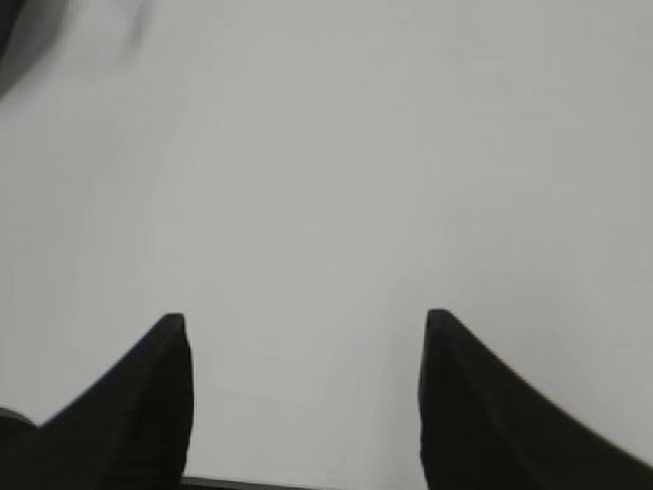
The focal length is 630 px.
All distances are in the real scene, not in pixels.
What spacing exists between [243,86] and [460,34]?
0.615ft

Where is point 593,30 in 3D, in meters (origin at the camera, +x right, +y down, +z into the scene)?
(0.222, -0.179, 0.531)

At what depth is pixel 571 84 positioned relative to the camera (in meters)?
0.494

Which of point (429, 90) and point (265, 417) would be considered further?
point (429, 90)

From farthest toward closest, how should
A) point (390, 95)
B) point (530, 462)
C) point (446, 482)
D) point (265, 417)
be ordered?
point (390, 95)
point (265, 417)
point (446, 482)
point (530, 462)

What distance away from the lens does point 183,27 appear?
0.501 meters

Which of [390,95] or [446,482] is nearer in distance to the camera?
[446,482]

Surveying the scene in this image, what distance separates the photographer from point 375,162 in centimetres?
44.0

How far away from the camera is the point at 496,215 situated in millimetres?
423

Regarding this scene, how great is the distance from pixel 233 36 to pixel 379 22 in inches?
4.80

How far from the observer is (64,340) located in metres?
0.356

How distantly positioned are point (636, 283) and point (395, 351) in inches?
6.36

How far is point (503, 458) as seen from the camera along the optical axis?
7.6 centimetres

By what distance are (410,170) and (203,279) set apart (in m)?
0.162

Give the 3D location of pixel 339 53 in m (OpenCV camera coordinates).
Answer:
(0.011, -0.152, 0.497)

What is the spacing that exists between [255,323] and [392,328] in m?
0.081

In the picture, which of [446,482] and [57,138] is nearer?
[446,482]

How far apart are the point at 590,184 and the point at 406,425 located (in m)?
0.218

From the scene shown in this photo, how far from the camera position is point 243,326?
36.9cm

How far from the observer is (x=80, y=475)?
0.226ft

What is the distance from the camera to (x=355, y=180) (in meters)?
0.430

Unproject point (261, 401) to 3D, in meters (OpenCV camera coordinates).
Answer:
(-0.035, 0.085, 0.347)

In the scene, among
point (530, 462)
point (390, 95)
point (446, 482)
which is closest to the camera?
point (530, 462)
